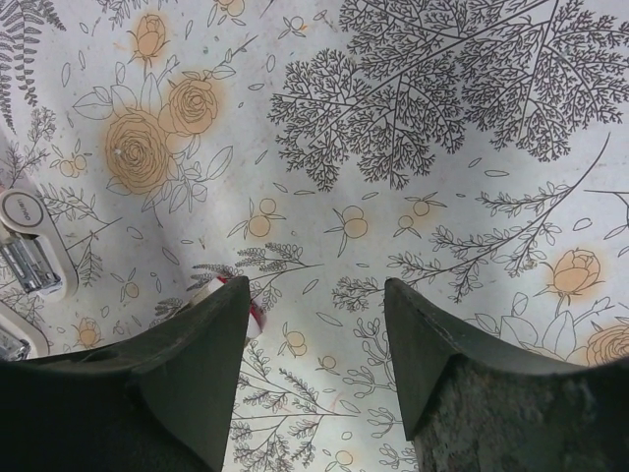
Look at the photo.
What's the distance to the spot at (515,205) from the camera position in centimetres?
approximately 15.8 cm
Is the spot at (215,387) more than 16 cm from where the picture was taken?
no
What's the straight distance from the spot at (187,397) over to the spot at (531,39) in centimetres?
approximately 16.8 cm
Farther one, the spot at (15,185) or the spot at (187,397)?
the spot at (15,185)
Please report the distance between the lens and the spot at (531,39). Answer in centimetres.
approximately 14.5 cm
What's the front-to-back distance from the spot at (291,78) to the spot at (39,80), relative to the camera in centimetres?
approximately 3.5 cm
